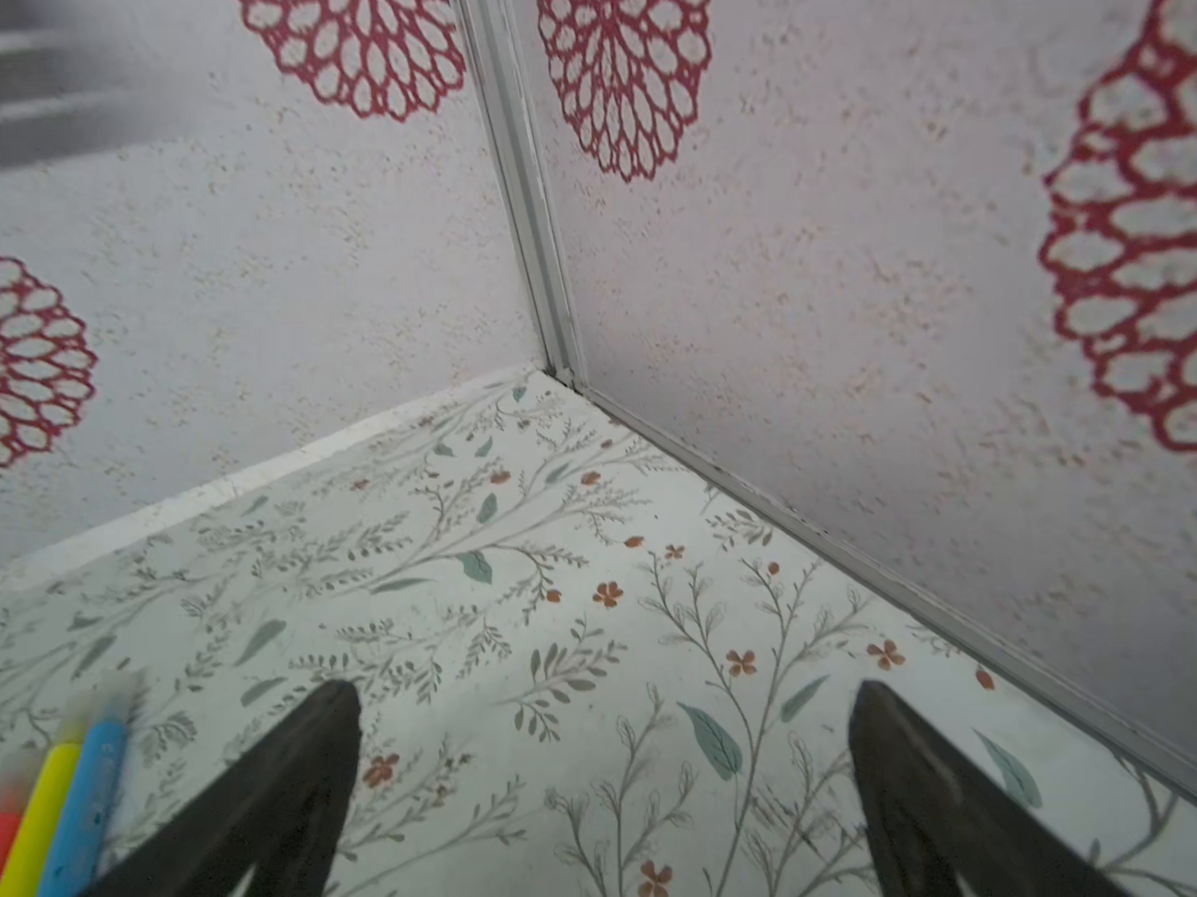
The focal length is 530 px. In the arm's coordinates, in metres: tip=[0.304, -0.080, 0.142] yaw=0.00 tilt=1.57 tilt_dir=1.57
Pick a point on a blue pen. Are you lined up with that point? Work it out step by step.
Blue pen: at (90, 799)
Spot straight below the gripper: below the picture
Gap right in the picture ≈ -0.259 m
Gap up in the picture ≈ 0.079 m
Picture right, in the arm's axes = (cos(yaw), sin(yaw)) = (cos(0.00), sin(0.00)) = (1.000, 0.000)
Picture up, in the arm's axes = (-sin(yaw), cos(yaw)) = (0.000, 1.000)
Move = gap right * picture right + gap up * picture up = -0.259 * (1.000, 0.000) + 0.079 * (0.000, 1.000) = (-0.259, 0.079) m
Target = tip + move = (0.304, -0.080) + (-0.259, 0.079) = (0.045, -0.001) m
Distance to move = sqrt((-0.259)^2 + 0.079^2) = 0.271 m
Lined up (within 0.02 m)? 0.271 >= 0.02, so no
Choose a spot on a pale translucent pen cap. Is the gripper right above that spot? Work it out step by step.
Pale translucent pen cap: at (5, 795)
Spot straight below the gripper: below the picture
Gap right in the picture ≈ -0.317 m
Gap up in the picture ≈ 0.090 m
Picture right, in the arm's axes = (cos(yaw), sin(yaw)) = (cos(0.00), sin(0.00)) = (1.000, 0.000)
Picture up, in the arm's axes = (-sin(yaw), cos(yaw)) = (0.000, 1.000)
Move = gap right * picture right + gap up * picture up = -0.317 * (1.000, 0.000) + 0.090 * (0.000, 1.000) = (-0.317, 0.090) m
Target = tip + move = (0.304, -0.080) + (-0.317, 0.090) = (-0.013, 0.010) m
Distance to move = sqrt((-0.317)^2 + 0.090^2) = 0.330 m
Lined up (within 0.02 m)? 0.330 >= 0.02, so no
